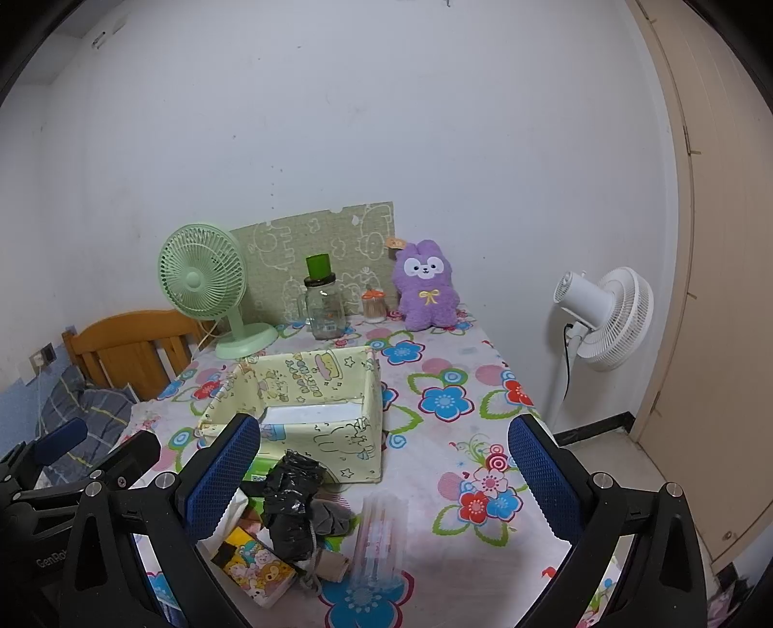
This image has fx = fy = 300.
Sweeping a sheet leftward across the whole view, which ends up covered first: the purple plush toy or the green desk fan?
Options: the green desk fan | the purple plush toy
-> the purple plush toy
Should a rope on the green desk fan be pulled leftwards to centre it in the frame?
Options: yes | no
-> no
